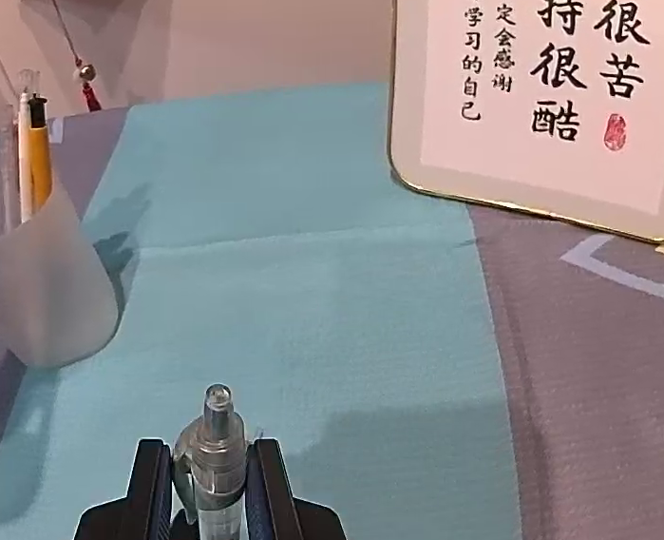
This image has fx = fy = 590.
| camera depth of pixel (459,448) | 244 millimetres |
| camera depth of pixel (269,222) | 353 millimetres |
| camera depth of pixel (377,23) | 625 millimetres |
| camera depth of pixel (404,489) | 233 millimetres |
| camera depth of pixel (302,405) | 265 millimetres |
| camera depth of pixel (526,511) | 221 millimetres |
